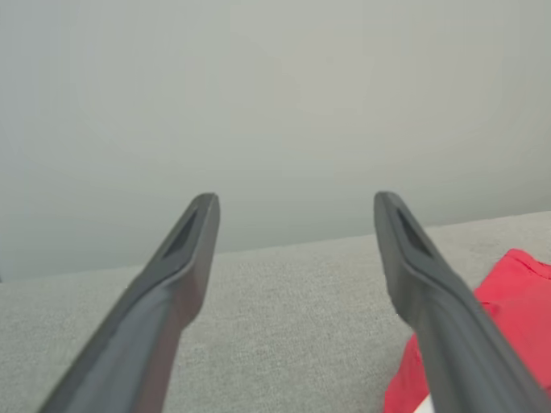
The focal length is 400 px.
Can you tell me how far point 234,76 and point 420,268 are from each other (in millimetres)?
521

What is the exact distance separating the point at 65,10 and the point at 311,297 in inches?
18.18

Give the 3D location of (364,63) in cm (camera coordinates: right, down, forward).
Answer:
(13.1, -21.3, 56.8)

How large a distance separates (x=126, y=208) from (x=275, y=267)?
32.4 centimetres

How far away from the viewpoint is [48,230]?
64.0 centimetres

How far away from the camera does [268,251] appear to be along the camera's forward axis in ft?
1.541

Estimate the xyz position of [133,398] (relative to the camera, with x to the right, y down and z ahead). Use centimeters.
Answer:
(-2.2, 3.0, 6.2)

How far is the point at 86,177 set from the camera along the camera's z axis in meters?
0.601

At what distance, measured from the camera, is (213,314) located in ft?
1.186

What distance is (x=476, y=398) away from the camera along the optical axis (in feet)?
0.193

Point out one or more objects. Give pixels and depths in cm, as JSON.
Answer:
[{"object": "table", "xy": [261, 353], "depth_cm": 32.4}]

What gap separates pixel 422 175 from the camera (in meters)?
0.686

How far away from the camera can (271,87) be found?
569mm

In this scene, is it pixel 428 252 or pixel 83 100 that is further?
pixel 83 100

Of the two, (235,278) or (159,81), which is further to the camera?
(159,81)

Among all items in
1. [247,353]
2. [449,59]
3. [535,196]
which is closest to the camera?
[247,353]

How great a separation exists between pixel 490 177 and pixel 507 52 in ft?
0.738

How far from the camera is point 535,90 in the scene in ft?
2.072
